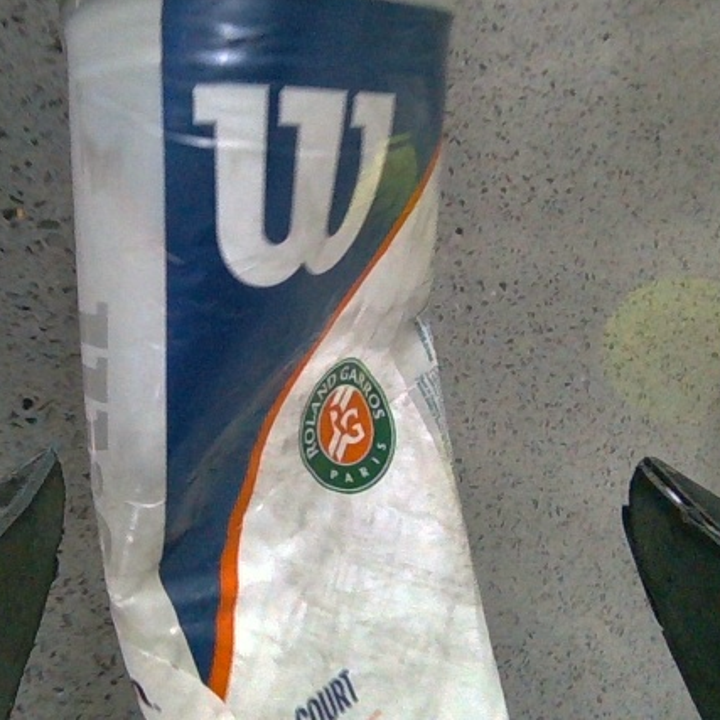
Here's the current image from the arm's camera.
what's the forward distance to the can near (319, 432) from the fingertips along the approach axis 28mm
